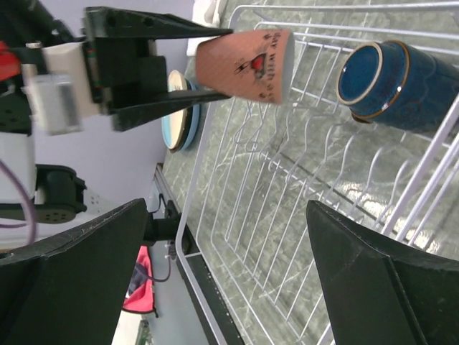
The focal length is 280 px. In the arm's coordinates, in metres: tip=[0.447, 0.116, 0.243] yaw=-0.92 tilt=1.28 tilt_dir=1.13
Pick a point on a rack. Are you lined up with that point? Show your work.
Rack: pixel (275, 158)
Spot straight below the gripper: (429, 208)
Error right in the image: about -0.225 m
Error up in the image: about 0.084 m
Image right, in the arm's axes = (cos(yaw), sin(yaw)) = (cos(-0.92), sin(-0.92)) = (0.606, -0.796)
Image up, in the arm's axes = (-sin(yaw), cos(yaw)) = (0.796, 0.606)
Move = error right * image right + error up * image up = -0.225 * (0.606, -0.796) + 0.084 * (0.796, 0.606) = (-0.069, 0.230) m
Target = tip + move = (0.447, 0.116) + (-0.069, 0.230) = (0.378, 0.346) m
Length of the move = sqrt((-0.069)^2 + 0.230^2) = 0.240 m
Lined up (within 0.02 m)? 0.240 >= 0.02, so no
